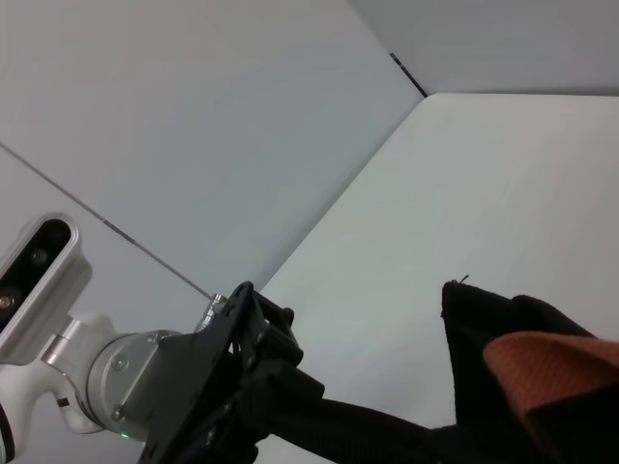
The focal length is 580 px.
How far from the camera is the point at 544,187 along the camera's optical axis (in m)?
0.522

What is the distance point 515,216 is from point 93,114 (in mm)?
471

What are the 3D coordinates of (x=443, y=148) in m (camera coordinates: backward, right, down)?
(-0.688, 0.149, -0.100)

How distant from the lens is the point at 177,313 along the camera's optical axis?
765 millimetres

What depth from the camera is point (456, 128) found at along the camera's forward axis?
69.8 cm

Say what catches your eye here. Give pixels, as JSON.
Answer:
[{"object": "bag", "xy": [503, 329]}]

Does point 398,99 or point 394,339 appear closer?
point 394,339

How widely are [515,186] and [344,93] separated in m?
0.314

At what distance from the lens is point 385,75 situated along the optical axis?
80.3 cm

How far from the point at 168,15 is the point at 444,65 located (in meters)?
0.332

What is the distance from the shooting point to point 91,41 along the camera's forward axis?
2.145 feet

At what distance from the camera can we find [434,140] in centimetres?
71.3

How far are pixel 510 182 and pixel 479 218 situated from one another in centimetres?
4.6

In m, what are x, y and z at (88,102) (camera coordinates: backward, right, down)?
(-0.667, -0.257, -0.147)

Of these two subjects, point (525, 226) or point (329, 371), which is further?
point (329, 371)

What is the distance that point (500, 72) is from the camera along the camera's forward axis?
0.655 meters

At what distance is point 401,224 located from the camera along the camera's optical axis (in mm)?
646

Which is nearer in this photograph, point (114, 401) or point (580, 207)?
point (114, 401)
